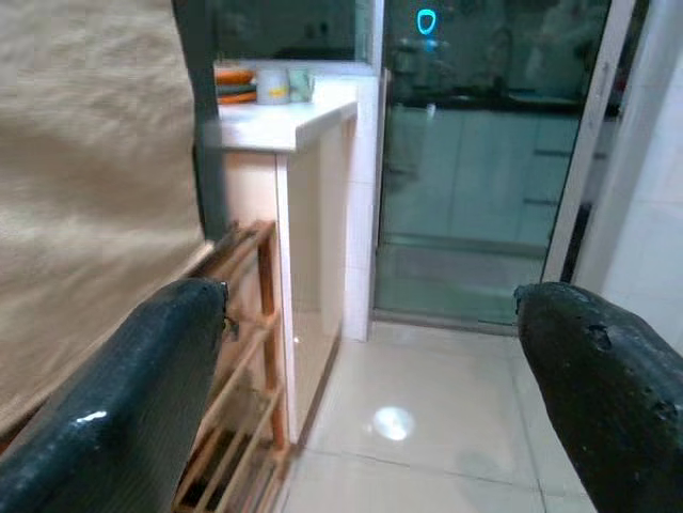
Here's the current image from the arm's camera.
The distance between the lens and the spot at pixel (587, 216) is 111.7 centimeters.
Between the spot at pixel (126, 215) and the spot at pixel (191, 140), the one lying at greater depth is the spot at pixel (191, 140).
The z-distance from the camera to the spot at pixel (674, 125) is 90.2 centimeters.
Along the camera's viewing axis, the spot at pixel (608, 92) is 100.0 centimeters out.
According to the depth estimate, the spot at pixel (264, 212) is 73.1 centimeters from the camera.
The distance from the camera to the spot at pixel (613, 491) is 6.9 centimeters.
